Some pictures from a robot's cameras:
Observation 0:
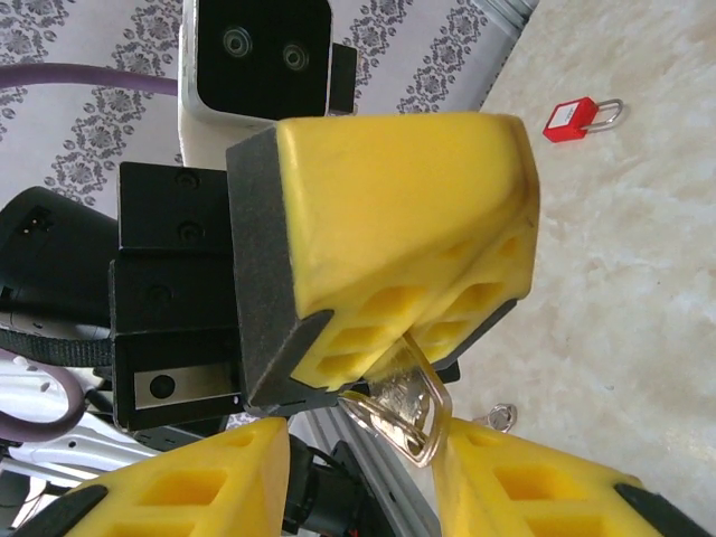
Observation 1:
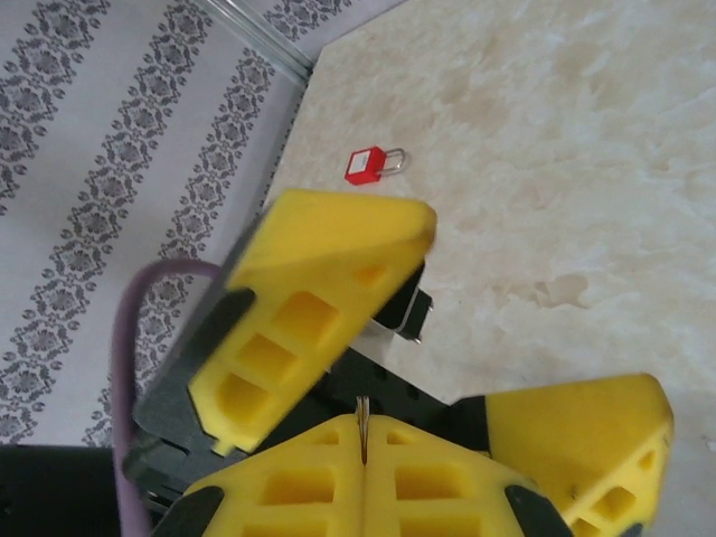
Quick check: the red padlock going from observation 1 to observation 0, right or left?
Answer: right
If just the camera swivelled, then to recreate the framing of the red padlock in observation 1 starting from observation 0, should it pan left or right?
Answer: right
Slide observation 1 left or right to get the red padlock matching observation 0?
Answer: right
